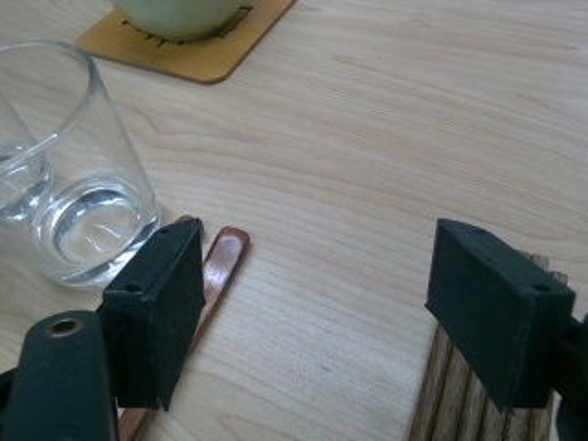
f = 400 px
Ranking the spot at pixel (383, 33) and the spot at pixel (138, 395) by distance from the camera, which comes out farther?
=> spot at pixel (383, 33)
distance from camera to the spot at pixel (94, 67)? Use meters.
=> 0.14
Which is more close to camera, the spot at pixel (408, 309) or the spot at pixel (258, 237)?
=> spot at pixel (408, 309)
